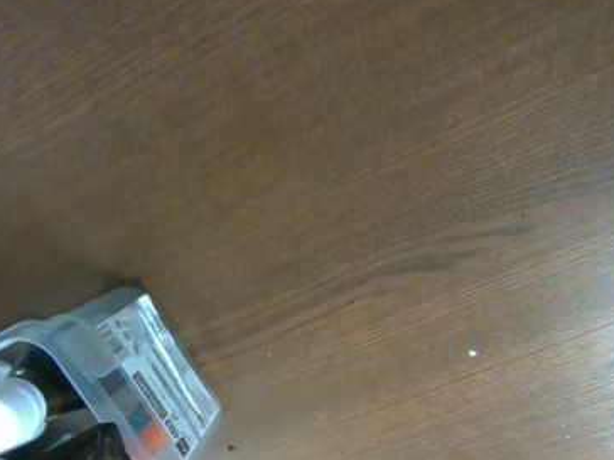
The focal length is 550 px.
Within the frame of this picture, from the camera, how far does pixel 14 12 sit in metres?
0.35

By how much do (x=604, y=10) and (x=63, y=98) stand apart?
1.027 feet

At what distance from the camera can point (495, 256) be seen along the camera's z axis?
31.4 cm

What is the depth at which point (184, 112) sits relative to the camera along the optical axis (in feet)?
1.11

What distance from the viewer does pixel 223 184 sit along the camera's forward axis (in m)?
0.34

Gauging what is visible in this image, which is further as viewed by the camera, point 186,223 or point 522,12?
point 186,223

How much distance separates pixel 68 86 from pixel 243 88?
108mm

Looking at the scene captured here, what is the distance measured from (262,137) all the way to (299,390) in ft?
0.55

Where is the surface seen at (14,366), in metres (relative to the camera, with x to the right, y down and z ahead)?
(-0.143, 0.068, 0.291)

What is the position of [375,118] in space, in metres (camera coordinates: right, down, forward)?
(0.040, -0.063, 0.313)

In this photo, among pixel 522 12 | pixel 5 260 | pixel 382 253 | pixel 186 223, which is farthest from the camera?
pixel 5 260

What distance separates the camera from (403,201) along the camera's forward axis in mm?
320

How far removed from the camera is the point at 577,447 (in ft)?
1.08

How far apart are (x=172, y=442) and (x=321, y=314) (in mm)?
112

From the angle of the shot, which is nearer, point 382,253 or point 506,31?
point 506,31

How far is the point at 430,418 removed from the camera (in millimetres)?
349

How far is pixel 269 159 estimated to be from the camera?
33.4 cm

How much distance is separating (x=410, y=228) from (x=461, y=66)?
9.6cm

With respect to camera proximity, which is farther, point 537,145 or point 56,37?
point 56,37

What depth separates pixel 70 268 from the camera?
38.3 centimetres

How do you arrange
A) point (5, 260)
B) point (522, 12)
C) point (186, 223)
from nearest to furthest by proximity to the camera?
point (522, 12), point (186, 223), point (5, 260)

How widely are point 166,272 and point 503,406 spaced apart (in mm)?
234

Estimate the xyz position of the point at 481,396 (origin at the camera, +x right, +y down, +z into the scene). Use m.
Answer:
(0.113, 0.108, 0.337)
